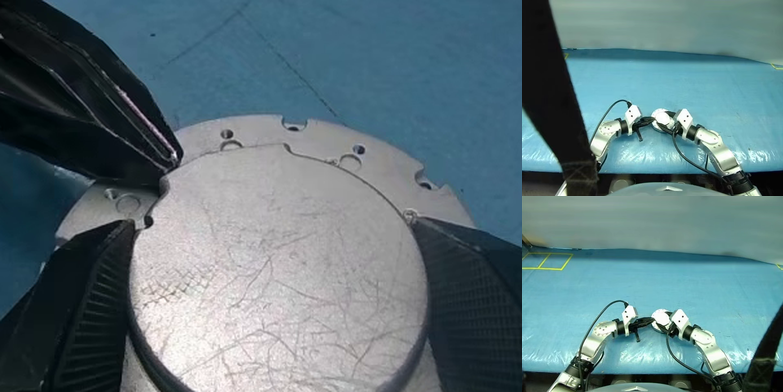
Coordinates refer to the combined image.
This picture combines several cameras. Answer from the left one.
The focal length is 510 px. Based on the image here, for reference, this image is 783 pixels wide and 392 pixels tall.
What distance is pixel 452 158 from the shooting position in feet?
0.526

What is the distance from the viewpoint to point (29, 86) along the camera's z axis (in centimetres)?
9.4

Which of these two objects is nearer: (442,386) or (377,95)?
(442,386)

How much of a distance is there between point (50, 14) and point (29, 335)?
0.237ft

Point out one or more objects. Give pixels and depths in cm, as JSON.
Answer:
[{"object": "lid", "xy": [279, 287], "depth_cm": 9.3}]

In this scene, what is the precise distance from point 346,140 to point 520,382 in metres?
0.063

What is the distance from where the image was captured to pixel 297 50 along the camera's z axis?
0.190 m

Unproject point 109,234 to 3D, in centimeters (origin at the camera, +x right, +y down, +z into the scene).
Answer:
(-2.7, 0.7, 8.9)

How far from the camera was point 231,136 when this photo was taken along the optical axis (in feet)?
0.397

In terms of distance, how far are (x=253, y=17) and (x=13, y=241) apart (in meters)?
0.129

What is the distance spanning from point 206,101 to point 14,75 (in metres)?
0.080

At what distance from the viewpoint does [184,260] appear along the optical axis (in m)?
0.094

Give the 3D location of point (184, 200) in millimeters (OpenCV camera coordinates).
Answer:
(-15, 1, 101)

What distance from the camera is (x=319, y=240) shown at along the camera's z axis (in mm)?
100

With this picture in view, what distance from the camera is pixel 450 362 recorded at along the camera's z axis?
88 mm

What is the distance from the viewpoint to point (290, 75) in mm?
180

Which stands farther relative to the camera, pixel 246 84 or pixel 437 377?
pixel 246 84

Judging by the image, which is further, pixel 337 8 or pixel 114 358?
pixel 337 8
